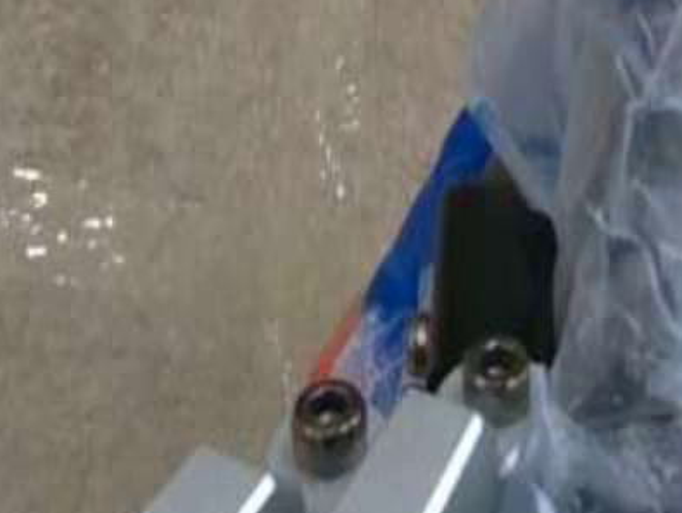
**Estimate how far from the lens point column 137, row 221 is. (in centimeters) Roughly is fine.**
46

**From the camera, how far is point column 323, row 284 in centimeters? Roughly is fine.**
46

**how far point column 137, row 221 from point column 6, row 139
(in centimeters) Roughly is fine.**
7

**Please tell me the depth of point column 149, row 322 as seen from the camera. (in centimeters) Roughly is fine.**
44

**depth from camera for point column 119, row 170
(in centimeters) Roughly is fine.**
46

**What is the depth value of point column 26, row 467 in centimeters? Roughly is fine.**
42

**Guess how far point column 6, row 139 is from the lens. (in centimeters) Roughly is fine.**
46

